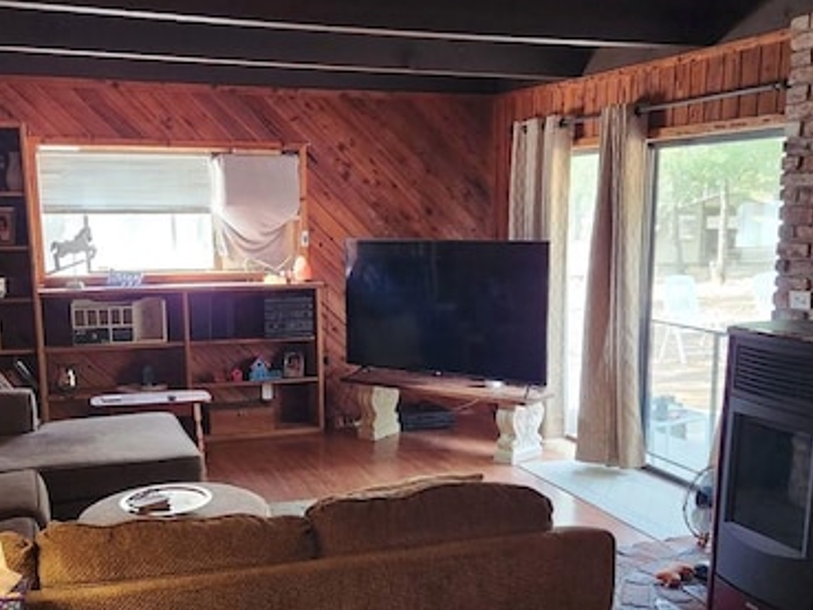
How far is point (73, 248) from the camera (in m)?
5.902
